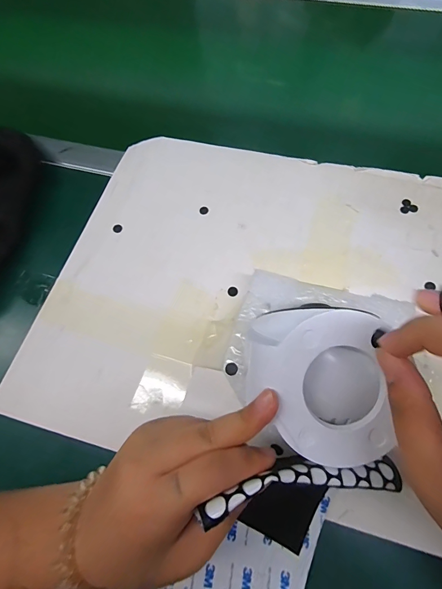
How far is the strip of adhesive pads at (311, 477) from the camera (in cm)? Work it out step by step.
Edges: (195, 511), (398, 469)
Real span ≈ 11.1 cm
Apparent span = sqrt((398 - 195)^2 + (511 - 469)^2) = 207 px
Focal length ≈ 330 px
Distance = focal length * real span / apparent span = 330 * 11.1 / 207 = 17.7 cm
